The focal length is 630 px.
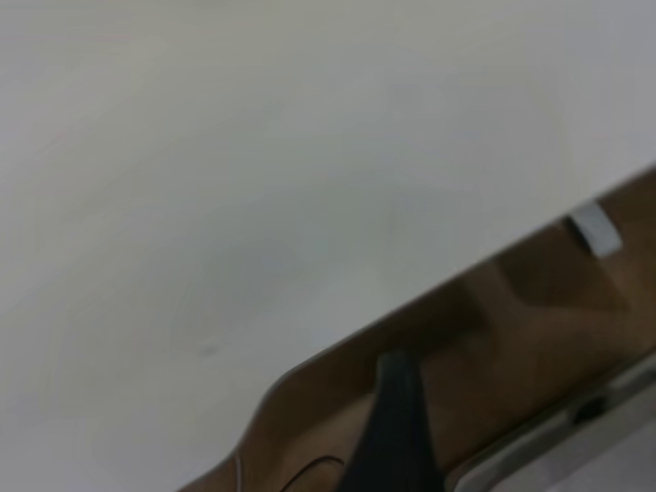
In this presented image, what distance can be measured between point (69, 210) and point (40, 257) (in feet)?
0.111

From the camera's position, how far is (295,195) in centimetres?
40.1

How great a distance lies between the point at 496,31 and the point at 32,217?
13.06 inches

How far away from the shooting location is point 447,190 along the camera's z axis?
0.399 meters

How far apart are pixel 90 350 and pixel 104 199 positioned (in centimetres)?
9.6

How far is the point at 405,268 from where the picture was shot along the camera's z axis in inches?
15.06

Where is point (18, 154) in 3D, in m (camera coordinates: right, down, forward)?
(-0.205, -0.064, 0.411)

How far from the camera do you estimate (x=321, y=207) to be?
0.398m

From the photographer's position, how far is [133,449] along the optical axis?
1.155 feet

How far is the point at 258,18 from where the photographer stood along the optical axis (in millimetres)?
446

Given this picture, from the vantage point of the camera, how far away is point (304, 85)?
42.8 centimetres

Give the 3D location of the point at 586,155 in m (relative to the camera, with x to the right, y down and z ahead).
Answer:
(0.161, -0.063, 0.406)

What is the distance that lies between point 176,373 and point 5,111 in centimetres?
21.5

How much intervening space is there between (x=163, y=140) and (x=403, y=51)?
0.571 ft

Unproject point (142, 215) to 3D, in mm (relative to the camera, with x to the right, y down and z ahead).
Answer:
(-121, -23, 398)

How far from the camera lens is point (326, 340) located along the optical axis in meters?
0.369

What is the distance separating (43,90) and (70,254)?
12.2cm

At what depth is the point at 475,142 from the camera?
0.411m
